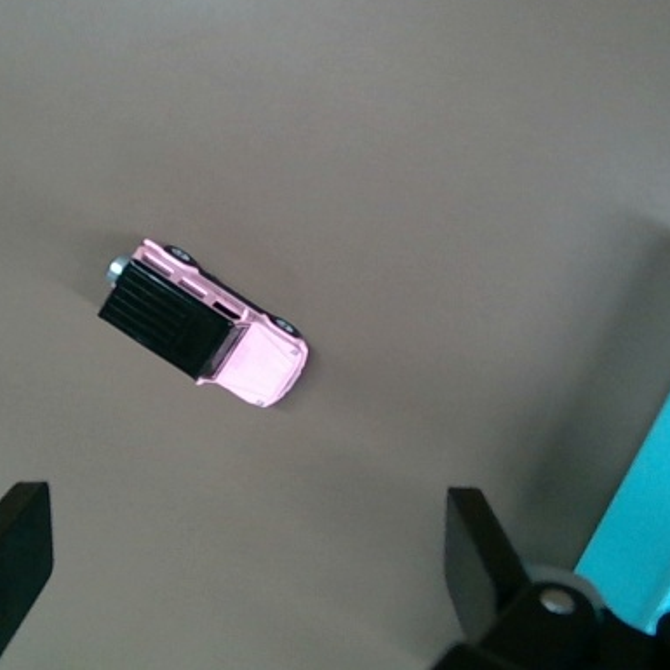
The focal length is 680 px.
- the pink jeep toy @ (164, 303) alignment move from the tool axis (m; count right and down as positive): (-0.065, -0.005)
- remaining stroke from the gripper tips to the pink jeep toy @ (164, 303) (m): 0.230
